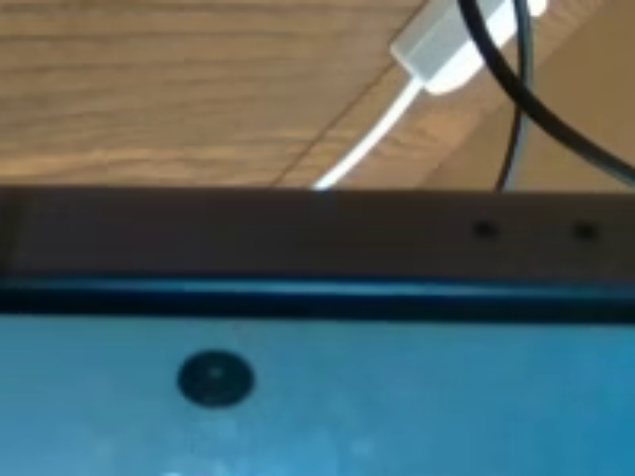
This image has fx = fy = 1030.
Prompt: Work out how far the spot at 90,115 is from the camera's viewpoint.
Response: Depth: 25.7 centimeters.

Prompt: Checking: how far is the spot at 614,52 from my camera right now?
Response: Depth: 82.6 centimeters.

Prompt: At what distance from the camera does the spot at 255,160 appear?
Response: That's 41.4 centimeters.

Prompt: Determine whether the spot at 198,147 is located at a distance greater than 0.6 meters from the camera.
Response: no

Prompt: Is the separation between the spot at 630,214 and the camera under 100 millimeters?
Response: yes

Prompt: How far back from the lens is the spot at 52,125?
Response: 24.4 centimeters, roughly.

